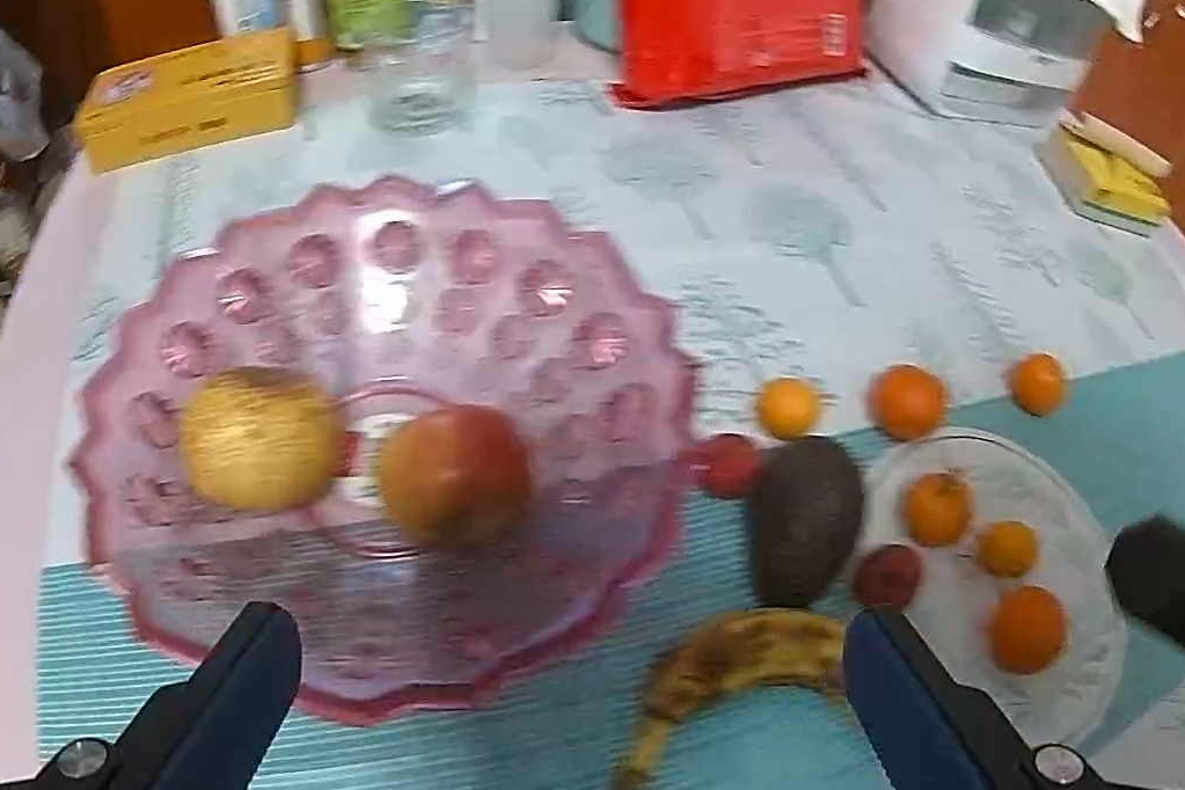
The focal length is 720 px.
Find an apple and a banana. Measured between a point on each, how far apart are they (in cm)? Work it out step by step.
Apple: pixel (454, 481), depth ≈ 27.7 cm
Banana: pixel (751, 648), depth ≈ 28.1 cm
Gap in the image plane ≈ 14.1 cm
Depth gap = 28.1 - 27.7 = 0.4 cm
Distance = sqrt(gap in the image plane^2 + depth gap^2) = sqrt(14.1^2 + 0.4^2) = 14.1 cm
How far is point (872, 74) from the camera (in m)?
0.663
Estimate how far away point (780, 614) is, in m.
0.289
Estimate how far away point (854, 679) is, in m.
0.107
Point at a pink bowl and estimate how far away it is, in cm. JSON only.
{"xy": [416, 298], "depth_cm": 37.8}
